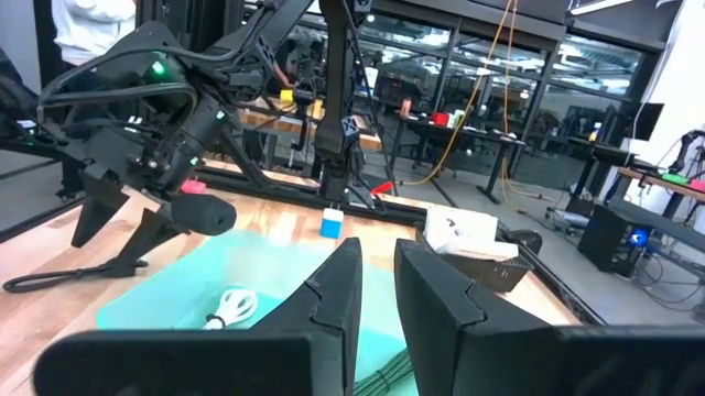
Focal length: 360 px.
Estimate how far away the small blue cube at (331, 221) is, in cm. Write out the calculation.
True size: about 4.5 cm
Edge pixels: (329, 236), (334, 209)
Size in the image = sqrt((334 - 329)^2 + (236 - 209)^2) = 27 px
Depth = focal length * true size / size in the image = 360 * 4.5 / 27 = 60.0 cm
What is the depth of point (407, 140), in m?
4.435
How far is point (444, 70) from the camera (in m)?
4.334
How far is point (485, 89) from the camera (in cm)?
441.2
